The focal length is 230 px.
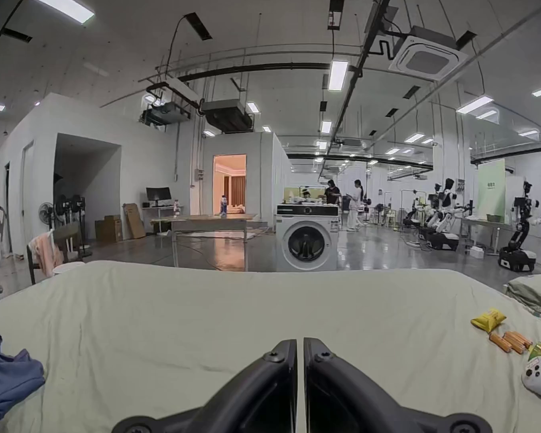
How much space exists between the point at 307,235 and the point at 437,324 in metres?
1.75

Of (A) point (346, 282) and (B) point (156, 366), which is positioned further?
(A) point (346, 282)

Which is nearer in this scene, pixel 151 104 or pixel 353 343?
pixel 353 343

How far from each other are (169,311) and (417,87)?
890.5 centimetres

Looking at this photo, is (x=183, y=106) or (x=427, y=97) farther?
(x=183, y=106)

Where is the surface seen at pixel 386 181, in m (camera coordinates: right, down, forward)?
(4.045, -1.327, 7.263)

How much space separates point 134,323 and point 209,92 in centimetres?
748.2

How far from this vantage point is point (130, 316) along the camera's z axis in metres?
0.52

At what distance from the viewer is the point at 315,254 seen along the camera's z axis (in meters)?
2.17

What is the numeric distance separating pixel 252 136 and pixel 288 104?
8.838 ft

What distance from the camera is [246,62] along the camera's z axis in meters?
5.74

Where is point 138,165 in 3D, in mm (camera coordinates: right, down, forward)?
(-3517, -1419, 5394)

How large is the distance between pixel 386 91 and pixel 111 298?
29.903ft

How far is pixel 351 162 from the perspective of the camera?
24.987 feet

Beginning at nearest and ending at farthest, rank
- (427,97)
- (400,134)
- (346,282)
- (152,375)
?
(152,375) → (346,282) → (427,97) → (400,134)

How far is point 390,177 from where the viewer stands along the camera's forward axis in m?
7.27

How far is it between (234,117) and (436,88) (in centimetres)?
557.1

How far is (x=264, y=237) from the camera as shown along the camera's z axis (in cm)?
580.1

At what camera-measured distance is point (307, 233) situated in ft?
7.16

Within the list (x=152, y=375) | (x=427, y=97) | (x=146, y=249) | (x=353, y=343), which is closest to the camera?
(x=152, y=375)

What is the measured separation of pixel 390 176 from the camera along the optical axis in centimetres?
726.0

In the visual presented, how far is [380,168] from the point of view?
7.35 m

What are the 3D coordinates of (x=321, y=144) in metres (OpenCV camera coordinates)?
(1.934, -2.870, 8.476)
